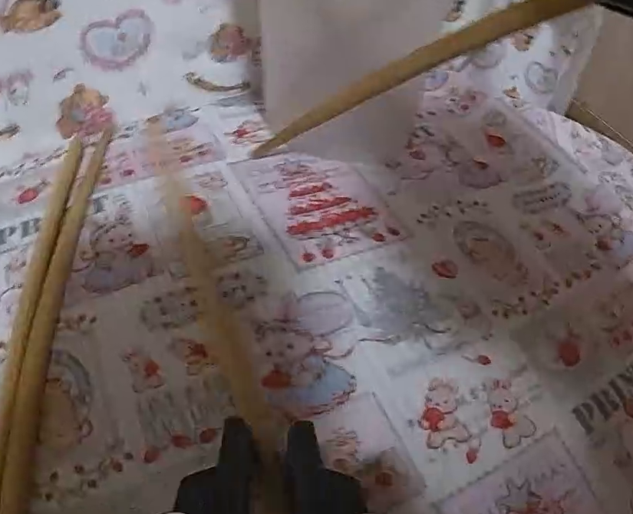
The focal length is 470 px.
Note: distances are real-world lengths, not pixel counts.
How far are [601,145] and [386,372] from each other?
264 mm

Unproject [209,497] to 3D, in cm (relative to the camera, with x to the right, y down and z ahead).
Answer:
(-2.0, 4.7, 8.2)

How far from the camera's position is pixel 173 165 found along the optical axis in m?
0.208

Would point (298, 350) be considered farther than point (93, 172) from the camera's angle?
No

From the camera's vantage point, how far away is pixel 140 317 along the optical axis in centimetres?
14.9

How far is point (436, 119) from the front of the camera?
26.4 cm

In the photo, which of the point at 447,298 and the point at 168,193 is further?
the point at 168,193

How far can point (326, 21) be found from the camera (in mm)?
168

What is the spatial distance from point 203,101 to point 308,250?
0.127 metres

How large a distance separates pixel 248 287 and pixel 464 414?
8.4cm

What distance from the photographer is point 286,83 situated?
20.5 centimetres

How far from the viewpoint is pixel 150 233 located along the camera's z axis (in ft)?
0.579

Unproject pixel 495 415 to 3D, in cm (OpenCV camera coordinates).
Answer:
(5.9, 4.9, 13.8)

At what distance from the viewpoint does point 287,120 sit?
21.8 cm

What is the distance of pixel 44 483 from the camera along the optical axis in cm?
10.5

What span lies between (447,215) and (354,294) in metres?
0.066

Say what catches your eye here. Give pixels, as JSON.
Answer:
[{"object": "clear plastic cup", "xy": [342, 47]}]
